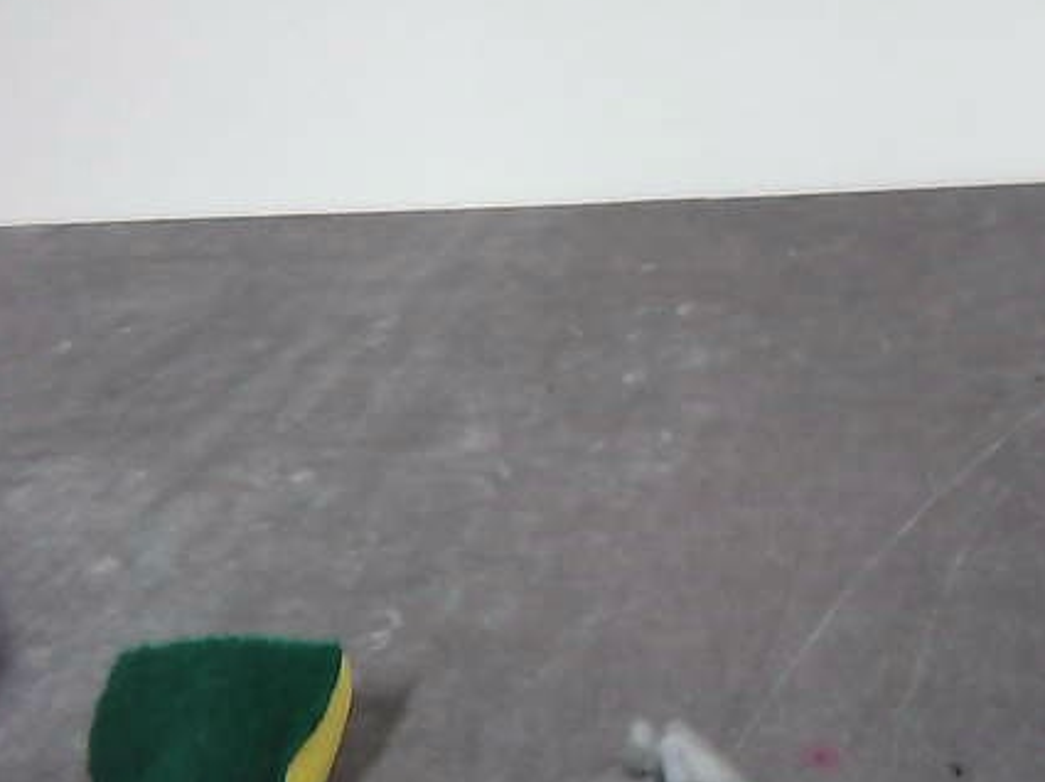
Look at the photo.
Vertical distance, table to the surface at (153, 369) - 0 in
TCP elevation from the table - 5 in
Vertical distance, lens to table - 9 in
